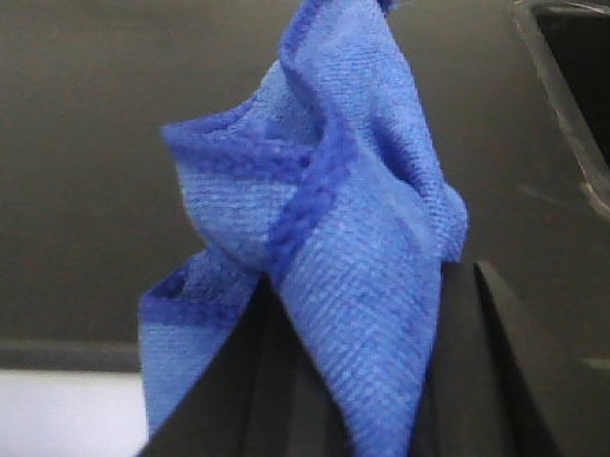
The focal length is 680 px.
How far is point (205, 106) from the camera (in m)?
0.605
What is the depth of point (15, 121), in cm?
57.1
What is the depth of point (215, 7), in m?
0.797
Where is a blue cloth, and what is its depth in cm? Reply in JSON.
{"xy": [314, 187], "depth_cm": 10.2}
